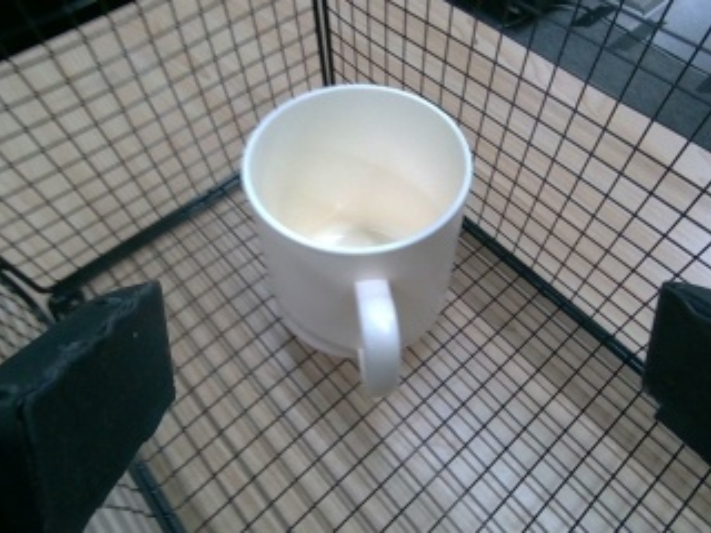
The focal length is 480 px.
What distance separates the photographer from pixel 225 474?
0.209 metres

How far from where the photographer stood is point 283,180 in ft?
0.664

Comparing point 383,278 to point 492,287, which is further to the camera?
point 492,287

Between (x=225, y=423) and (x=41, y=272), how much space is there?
0.144 meters

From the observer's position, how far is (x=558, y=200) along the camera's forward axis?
10.77 inches

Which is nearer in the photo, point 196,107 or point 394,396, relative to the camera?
point 394,396

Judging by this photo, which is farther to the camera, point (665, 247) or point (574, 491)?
point (665, 247)

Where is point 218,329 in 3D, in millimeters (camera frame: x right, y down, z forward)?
(-69, 32, 245)

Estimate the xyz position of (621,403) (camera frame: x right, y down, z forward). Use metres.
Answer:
(0.121, 0.062, 0.215)

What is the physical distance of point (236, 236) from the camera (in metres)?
0.274

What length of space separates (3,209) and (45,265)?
57 mm

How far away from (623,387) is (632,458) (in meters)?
0.031

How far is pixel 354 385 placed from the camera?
0.225 m

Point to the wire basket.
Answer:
(583, 167)

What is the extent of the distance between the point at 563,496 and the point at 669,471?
4.8 cm

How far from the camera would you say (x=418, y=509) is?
198mm

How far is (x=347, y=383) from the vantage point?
0.226 metres

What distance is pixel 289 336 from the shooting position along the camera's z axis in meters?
0.240
